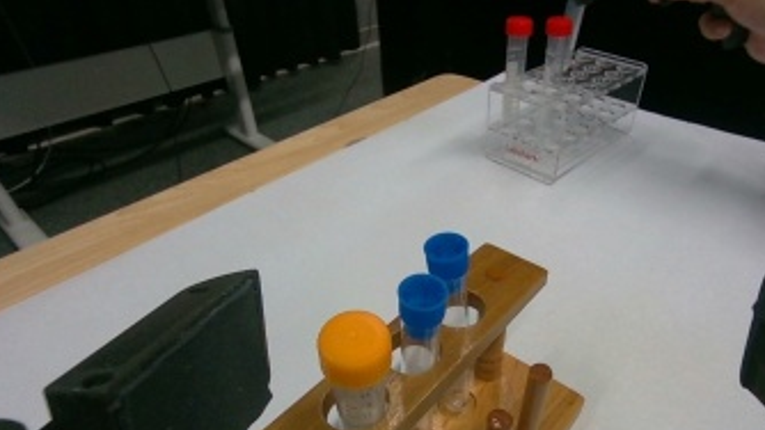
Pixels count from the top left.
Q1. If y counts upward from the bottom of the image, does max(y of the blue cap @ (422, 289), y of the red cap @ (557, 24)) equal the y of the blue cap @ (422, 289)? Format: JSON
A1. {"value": "no"}

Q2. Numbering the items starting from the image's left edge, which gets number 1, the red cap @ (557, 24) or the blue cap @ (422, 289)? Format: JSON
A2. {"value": "the blue cap"}

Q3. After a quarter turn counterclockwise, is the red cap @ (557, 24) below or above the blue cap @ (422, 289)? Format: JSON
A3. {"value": "above"}

